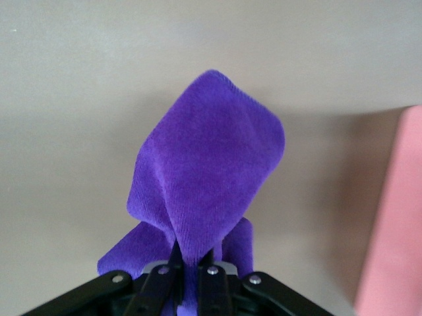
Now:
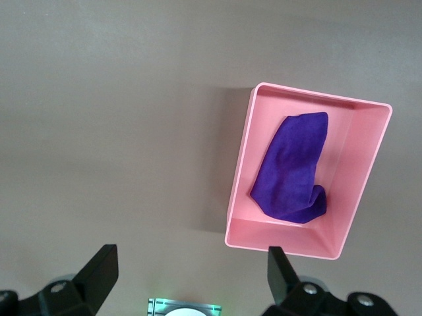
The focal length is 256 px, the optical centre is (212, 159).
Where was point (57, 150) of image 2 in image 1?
[72, 254]
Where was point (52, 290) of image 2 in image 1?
on the gripper
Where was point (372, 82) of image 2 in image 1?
out of view
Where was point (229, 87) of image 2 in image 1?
[362, 113]
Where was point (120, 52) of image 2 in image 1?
[158, 78]
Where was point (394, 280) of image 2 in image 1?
out of view
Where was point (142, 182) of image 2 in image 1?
hidden
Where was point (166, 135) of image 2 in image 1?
[252, 209]
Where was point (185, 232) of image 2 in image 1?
out of view
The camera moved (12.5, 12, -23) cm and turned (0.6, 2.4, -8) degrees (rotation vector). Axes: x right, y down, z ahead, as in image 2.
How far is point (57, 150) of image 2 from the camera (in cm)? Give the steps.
In image 1: (72, 254)
Lens distortion: small
Corrected for the turn = (72, 254) rotated by (-0.6, -2.4, 8) degrees = (45, 238)
Parallax in y = 238 - 150 = 88 px
Pixels from centre = 238 - 159 = 79 px
Depth = (focal length × move down - pixels from centre × move ahead) / parallax = (256 × 12 - 79 × (-23)) / 88 = (3072 - (-1817)) / 88 = 4889 / 88 = 55.6 cm
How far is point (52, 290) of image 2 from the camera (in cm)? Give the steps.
In image 1: it moves with the camera, so can't triangulate
Estimated depth ≈ 10.2 cm
